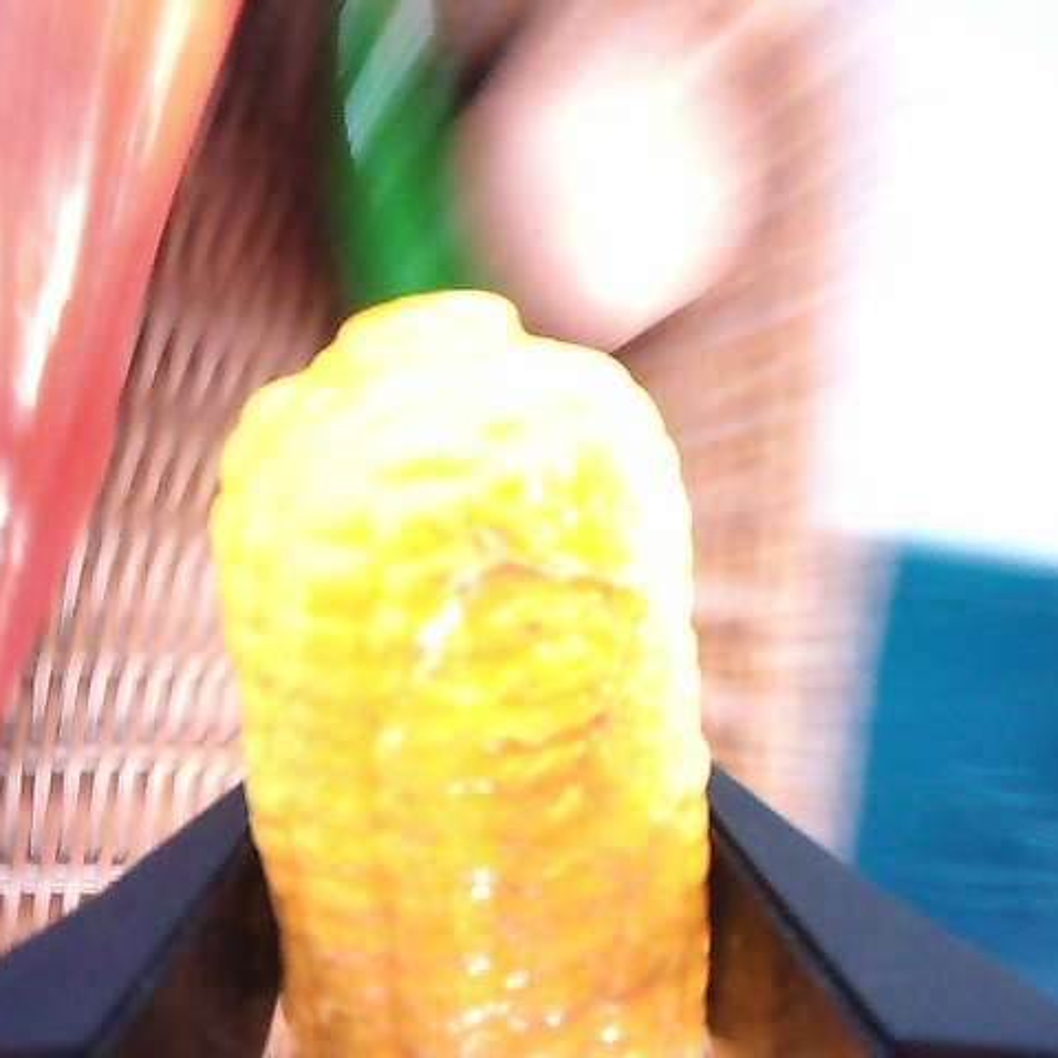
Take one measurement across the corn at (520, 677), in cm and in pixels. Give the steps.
Physical size: about 4.1 cm
Edges: (241, 700), (698, 664)
Apparent size = sqrt((698 - 241)^2 + (700 - 664)^2) = 458 px
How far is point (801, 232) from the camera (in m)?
0.209
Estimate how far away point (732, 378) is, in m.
0.214
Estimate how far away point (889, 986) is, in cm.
7.2
